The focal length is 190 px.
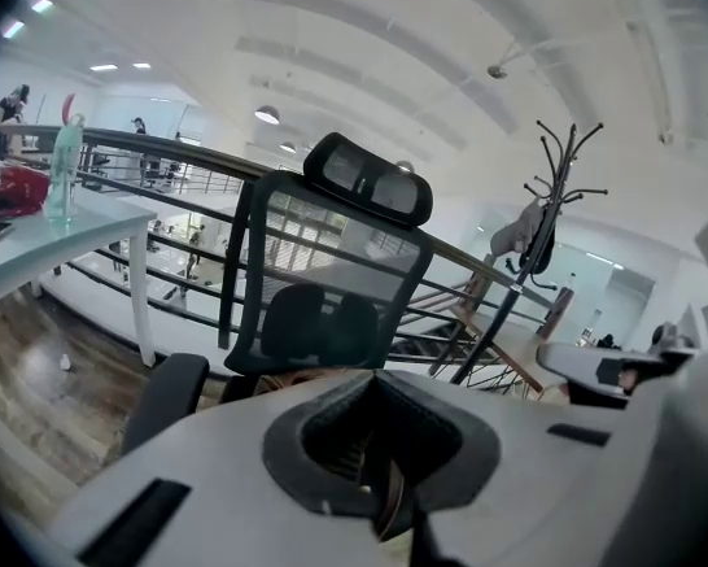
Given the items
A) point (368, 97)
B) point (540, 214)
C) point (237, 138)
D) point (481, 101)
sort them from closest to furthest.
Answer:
point (540, 214) < point (481, 101) < point (368, 97) < point (237, 138)

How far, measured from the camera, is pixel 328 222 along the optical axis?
47.5 centimetres

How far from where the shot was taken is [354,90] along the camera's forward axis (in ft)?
9.495

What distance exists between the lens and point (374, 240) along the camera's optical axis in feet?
1.712

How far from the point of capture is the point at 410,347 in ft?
9.143

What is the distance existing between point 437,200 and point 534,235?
13.993 ft

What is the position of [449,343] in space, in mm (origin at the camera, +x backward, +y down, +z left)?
(-1208, 412, -636)

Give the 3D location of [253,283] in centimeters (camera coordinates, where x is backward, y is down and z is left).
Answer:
(-43.6, 0.2, 23.6)

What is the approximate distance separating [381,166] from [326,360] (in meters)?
0.572

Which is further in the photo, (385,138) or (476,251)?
(385,138)

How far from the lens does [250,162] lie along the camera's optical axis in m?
0.617

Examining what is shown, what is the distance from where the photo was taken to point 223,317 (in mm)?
860

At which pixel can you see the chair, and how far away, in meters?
(344, 278), 0.514 meters

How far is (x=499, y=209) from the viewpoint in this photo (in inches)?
118.89

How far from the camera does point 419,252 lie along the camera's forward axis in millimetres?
568

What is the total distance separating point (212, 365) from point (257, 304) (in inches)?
29.37

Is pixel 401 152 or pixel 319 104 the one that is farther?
pixel 401 152

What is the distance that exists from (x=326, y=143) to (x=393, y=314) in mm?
493
